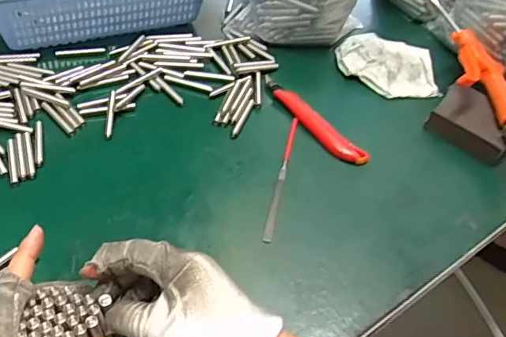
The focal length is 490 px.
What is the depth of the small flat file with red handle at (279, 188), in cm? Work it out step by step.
Edges: (294, 118), (266, 243)
Physical span ~ 12.4 cm
Span in the image = sqrt((294 - 266)**2 + (243 - 118)**2) = 128 px
Distance = focal length * physical span / span in the image = 490 * 12.4 / 128 = 47.5 cm
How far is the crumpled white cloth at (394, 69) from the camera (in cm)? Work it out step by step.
Edges: (335, 56), (438, 87)
Physical span ~ 12.9 cm
Span in the image = sqrt((438 - 335)**2 + (87 - 56)**2) = 108 px
Distance = focal length * physical span / span in the image = 490 * 12.9 / 108 = 58.5 cm
